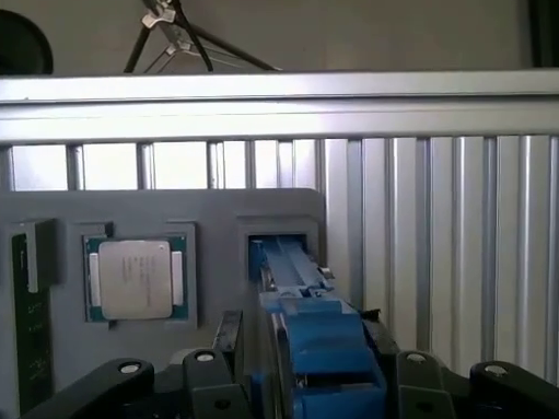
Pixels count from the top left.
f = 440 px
How far away does the square chip at x=135, y=279 sit from the point where this was shot, in metres? Answer in a sentence.
=> Measured from the camera, the square chip at x=135, y=279 is 0.228m away.
I need to know which of the point at x=405, y=282 and the disk at x=322, y=349 is farther from the camera. Answer in a sentence.
=> Comparing the point at x=405, y=282 with the disk at x=322, y=349, the object at greater depth is the point at x=405, y=282.
Distance of the point at x=105, y=25 from the lens, in metres? Answer in a sentence.
=> The camera's distance to the point at x=105, y=25 comes out to 1.000m.
Distance of the point at x=102, y=188 from camera < 0.5m? (yes/no)
=> Yes
